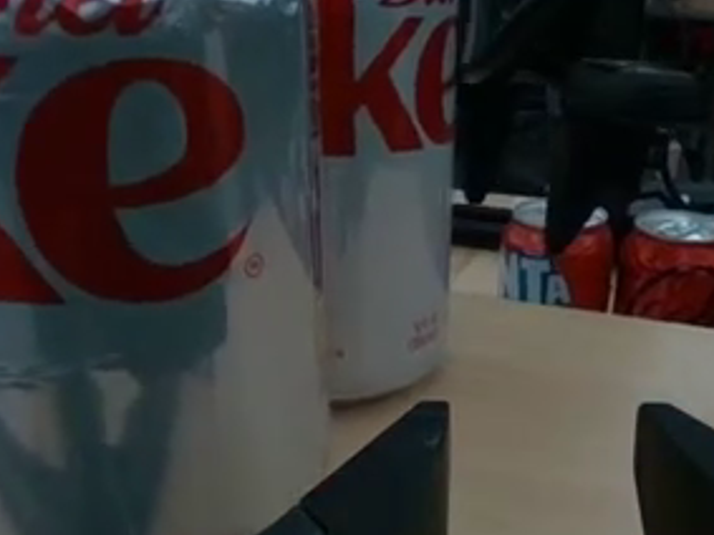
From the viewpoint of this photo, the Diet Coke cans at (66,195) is 0.105 m away.
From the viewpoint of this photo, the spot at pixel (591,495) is 0.185 m away.
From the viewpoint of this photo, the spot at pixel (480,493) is 0.189 m away.
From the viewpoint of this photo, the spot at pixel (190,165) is 0.109 m away.
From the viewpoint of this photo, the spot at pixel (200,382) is 0.122 m away.
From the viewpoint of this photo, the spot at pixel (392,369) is 0.224 m away.
